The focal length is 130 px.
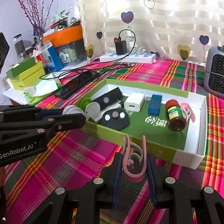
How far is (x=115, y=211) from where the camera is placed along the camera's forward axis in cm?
12.0

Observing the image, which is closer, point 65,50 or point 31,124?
point 31,124

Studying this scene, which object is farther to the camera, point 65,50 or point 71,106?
point 65,50

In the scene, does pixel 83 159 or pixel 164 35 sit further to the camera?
pixel 164 35

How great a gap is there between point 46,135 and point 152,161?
9.1 centimetres

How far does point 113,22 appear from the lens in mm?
528

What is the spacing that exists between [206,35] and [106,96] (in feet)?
1.531

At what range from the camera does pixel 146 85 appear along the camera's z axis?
10.47 inches

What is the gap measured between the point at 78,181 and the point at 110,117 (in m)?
0.117

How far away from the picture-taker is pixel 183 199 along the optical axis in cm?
4.8

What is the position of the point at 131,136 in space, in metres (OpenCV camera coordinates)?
(0.025, 0.032, 0.163)

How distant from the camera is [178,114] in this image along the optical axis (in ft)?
0.593

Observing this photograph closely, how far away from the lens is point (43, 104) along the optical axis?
36.4 centimetres

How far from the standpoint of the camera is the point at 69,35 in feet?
1.698

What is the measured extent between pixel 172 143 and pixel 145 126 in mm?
57

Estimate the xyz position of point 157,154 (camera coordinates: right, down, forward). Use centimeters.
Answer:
(6.0, 5.9, 15.9)

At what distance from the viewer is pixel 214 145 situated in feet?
0.502
